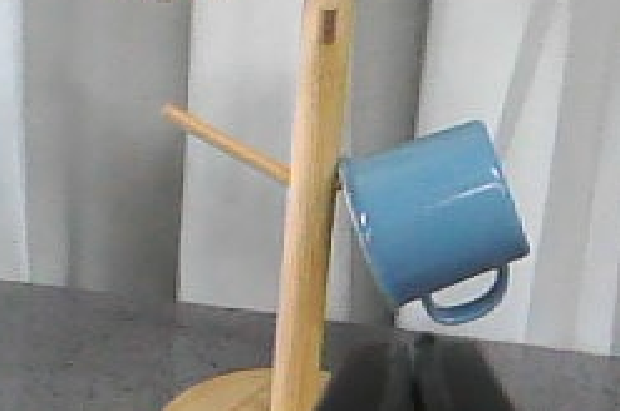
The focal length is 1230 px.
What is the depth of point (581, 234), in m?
0.703
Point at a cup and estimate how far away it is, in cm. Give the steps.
Pixel: (432, 214)
Edge pixels: (365, 254), (512, 203)
Size in the image = sqrt((512 - 365)^2 + (254 - 203)^2) = 156 px
Real size ≈ 6.7 cm
Distance from the camera = focal length * real size / size in the image = 1230 * 6.7 / 156 = 52.8 cm
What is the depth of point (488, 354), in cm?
69.8
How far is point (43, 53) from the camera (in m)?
0.700
